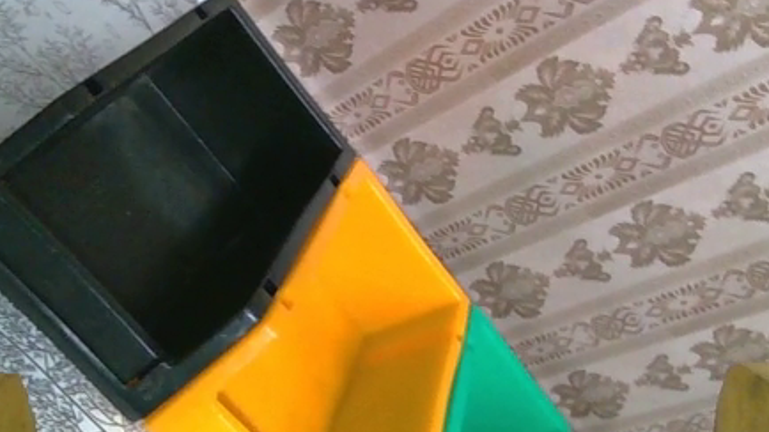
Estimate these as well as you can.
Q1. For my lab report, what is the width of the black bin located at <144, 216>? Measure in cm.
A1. ~12.0 cm.

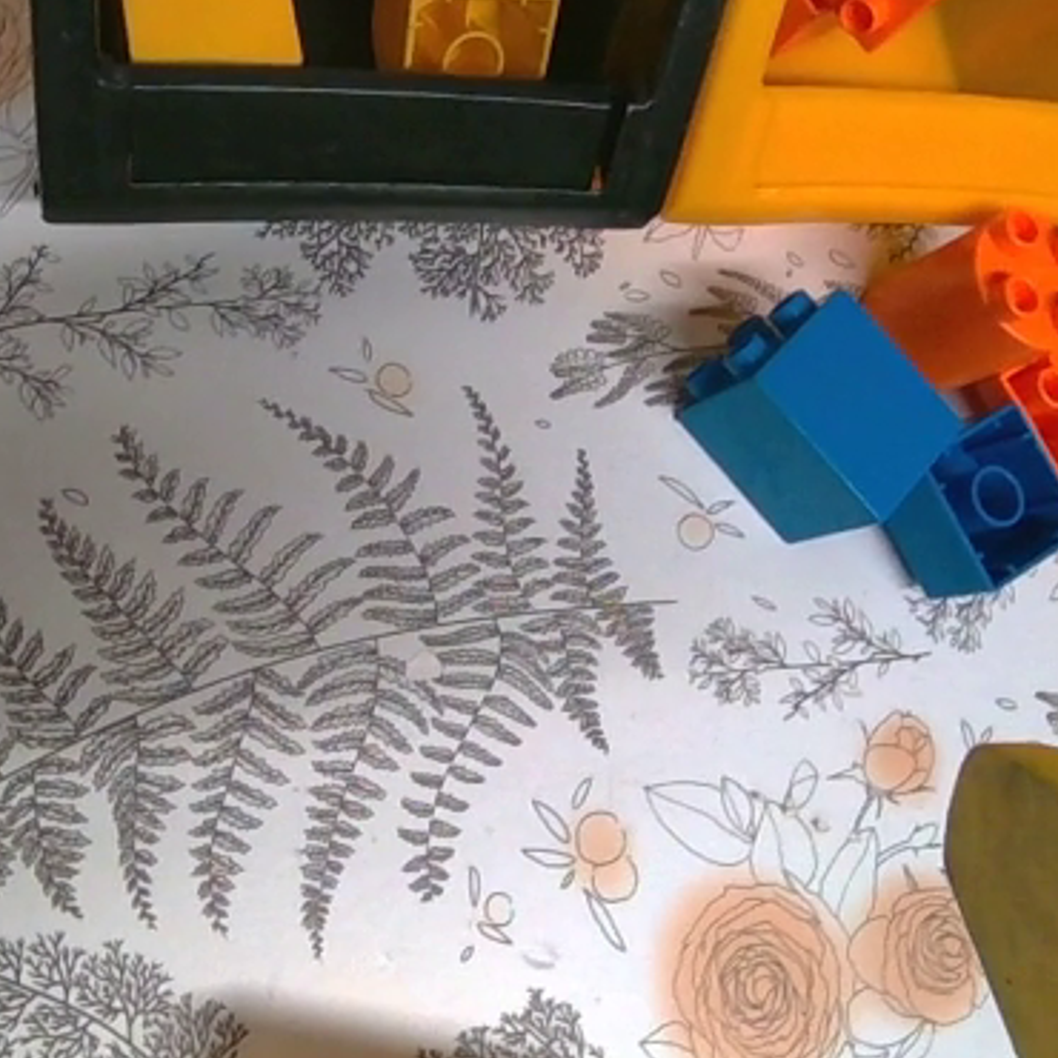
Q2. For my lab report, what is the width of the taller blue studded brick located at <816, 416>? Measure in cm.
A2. ~4.3 cm.

